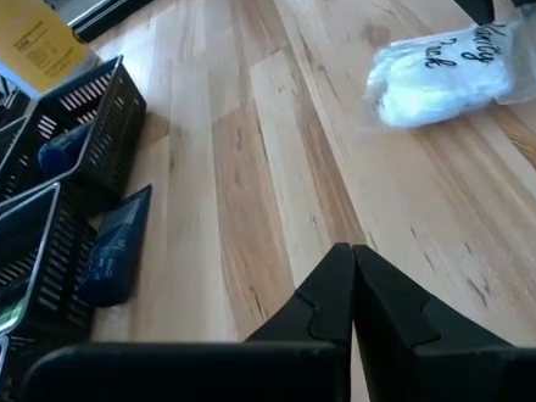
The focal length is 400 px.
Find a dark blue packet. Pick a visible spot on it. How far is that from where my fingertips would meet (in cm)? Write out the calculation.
Where the fingertips would meet: at (352, 269), depth ≈ 11.0 cm
Dark blue packet: at (118, 241), depth ≈ 27.0 cm
Ahead = object depth − fingertip depth = 27.0 − 11.0 = 16.0 cm
Right of the fingertips ≈ -14.6 cm
Down from the fingertips ≈ 0.9 cm
Straight-line distance = √(ahead² + right² + down²) = √(16.0² + (-14.6)² + 0.9²) = 21.7 cm
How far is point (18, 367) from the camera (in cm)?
20.2
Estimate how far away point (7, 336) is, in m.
0.203
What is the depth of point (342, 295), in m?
0.074
